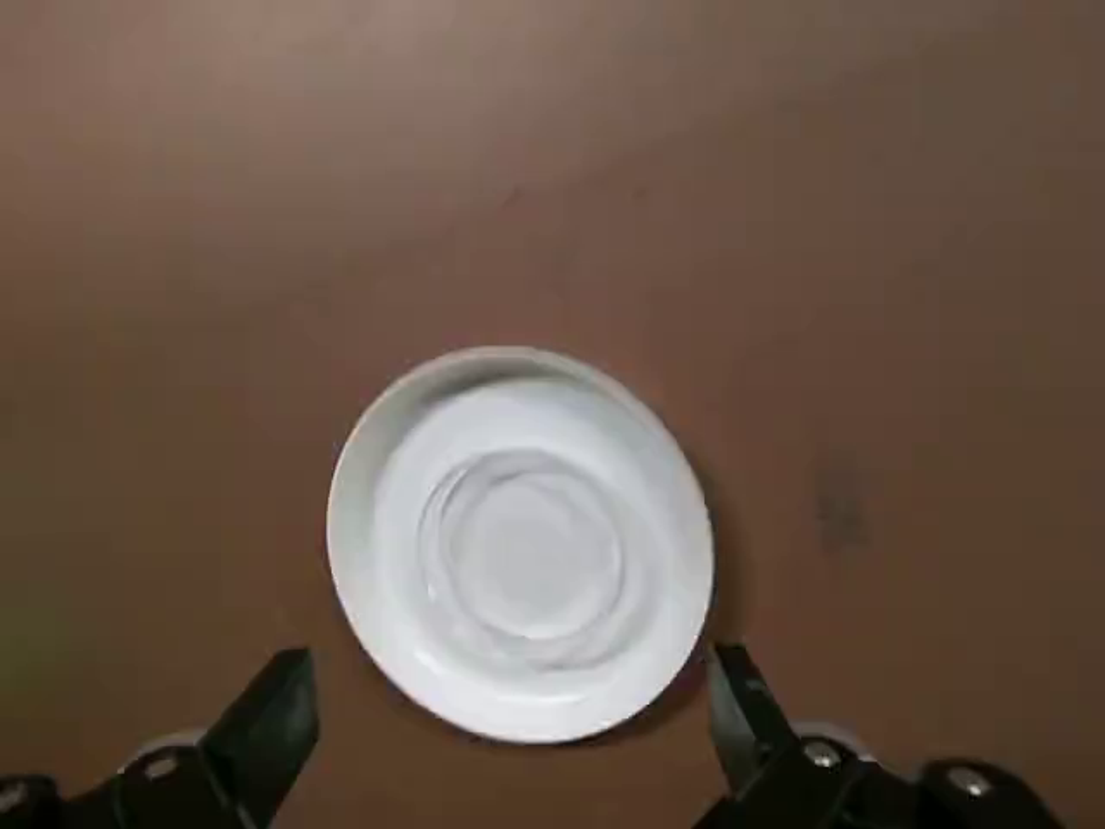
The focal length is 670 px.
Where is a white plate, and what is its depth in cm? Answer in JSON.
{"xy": [520, 543], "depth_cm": 32.2}
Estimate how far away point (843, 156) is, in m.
0.269
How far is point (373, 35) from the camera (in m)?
0.313
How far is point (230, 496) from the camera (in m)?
0.366
